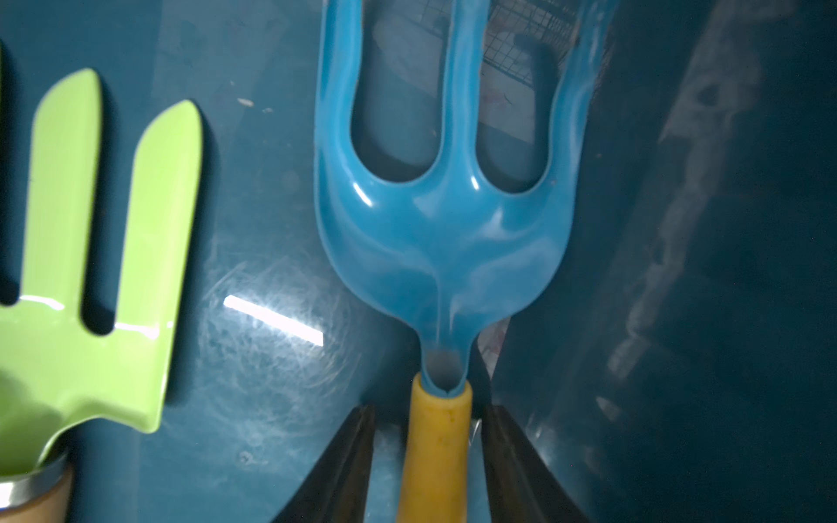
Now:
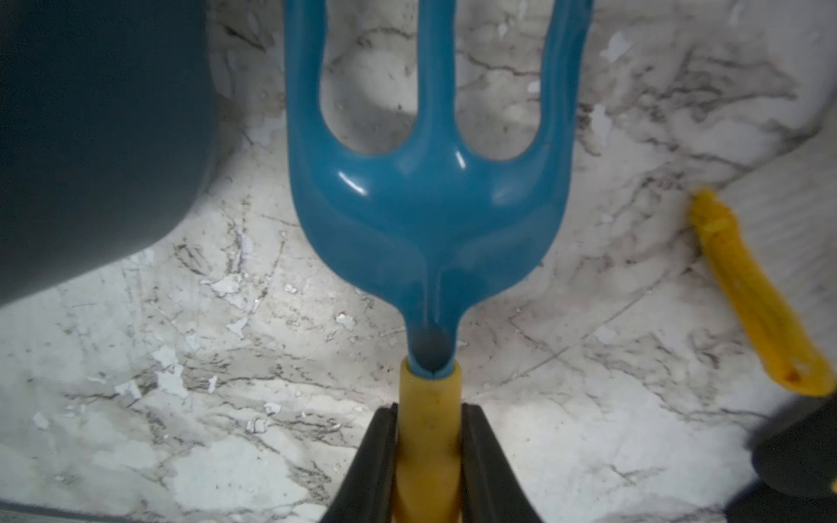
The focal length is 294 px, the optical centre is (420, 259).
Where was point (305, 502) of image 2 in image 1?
out of view
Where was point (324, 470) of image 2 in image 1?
out of view
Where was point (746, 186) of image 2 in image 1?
out of view
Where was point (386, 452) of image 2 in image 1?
on the gripper
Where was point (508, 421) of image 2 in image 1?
out of view
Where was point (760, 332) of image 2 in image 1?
out of view
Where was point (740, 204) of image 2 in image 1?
out of view
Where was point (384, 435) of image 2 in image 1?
on the gripper
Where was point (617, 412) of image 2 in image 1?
out of view
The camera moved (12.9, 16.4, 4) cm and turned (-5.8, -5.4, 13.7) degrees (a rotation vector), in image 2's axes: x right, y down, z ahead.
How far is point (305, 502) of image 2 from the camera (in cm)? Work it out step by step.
In image 1: out of view, so can't triangulate
Estimated depth ≈ 13.2 cm
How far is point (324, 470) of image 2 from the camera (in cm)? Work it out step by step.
In image 1: out of view, so can't triangulate
Estimated depth ≈ 12.6 cm
